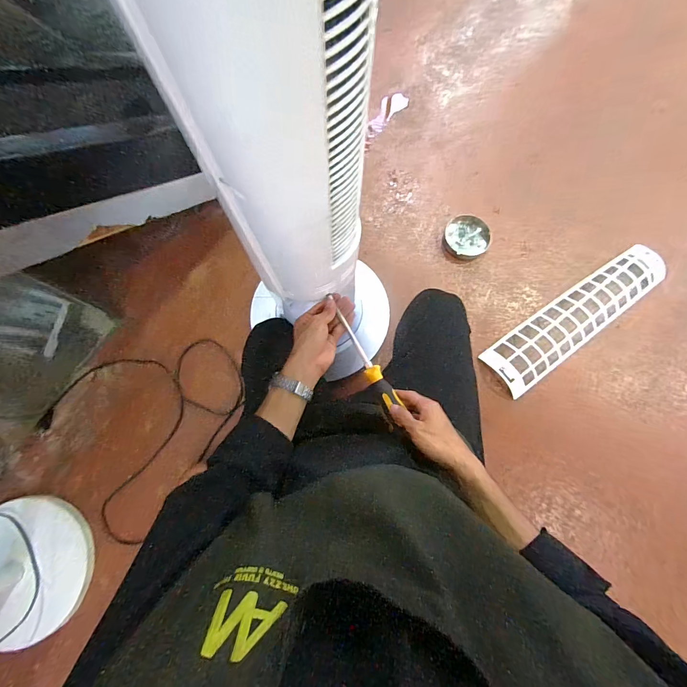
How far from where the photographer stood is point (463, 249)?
0.918 metres

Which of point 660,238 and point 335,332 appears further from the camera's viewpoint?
point 660,238

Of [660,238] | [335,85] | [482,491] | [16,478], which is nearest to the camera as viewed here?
[335,85]

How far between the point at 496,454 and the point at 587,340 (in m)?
0.364

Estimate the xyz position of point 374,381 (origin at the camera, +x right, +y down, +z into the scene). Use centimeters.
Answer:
(4.7, 5.7, 52.5)

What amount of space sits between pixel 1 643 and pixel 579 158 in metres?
1.711

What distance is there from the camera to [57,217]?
618mm

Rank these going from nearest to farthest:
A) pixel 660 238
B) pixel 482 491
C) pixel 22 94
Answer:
pixel 482 491 < pixel 22 94 < pixel 660 238

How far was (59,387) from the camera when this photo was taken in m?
0.841

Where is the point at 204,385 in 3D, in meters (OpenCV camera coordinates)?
(-0.349, 0.107, 0.878)

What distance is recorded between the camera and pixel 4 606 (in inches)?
28.51

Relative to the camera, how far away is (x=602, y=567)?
765 mm

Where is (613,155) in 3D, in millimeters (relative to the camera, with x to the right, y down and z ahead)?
(725, -506, 937)

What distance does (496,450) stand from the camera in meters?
0.817

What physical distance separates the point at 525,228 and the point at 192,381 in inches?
38.35

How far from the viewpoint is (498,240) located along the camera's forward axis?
0.934 meters

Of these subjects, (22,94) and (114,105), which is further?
(114,105)

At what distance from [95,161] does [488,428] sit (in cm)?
98.5

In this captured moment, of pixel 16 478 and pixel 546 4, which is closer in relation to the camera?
pixel 16 478

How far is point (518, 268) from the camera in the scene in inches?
36.69

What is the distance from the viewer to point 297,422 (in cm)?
48.6

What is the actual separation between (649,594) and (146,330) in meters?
1.299

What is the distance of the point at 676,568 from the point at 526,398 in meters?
0.474
